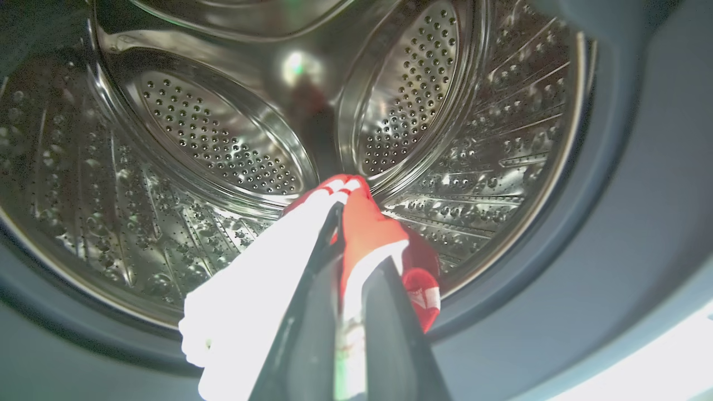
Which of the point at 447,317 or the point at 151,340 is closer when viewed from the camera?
the point at 151,340

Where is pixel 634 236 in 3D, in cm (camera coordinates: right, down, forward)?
(13.3, 2.0, 12.5)

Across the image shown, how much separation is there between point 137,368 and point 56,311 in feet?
0.204

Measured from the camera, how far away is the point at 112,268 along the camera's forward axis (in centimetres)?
19.0

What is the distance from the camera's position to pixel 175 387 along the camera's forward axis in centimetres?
17.8

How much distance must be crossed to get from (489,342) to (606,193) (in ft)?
0.420

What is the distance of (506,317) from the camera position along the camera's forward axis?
0.643 feet

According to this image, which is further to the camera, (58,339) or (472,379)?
(472,379)

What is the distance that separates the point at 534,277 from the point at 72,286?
289mm

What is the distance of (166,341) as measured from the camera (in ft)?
0.648

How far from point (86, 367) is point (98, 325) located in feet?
0.081

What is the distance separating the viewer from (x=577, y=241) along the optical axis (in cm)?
15.6

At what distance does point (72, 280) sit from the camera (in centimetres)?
15.5

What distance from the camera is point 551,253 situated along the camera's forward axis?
174 millimetres

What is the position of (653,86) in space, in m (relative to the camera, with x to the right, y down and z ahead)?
(0.113, -0.041, 0.097)

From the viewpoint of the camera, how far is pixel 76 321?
147 mm

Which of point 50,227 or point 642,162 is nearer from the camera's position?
point 642,162
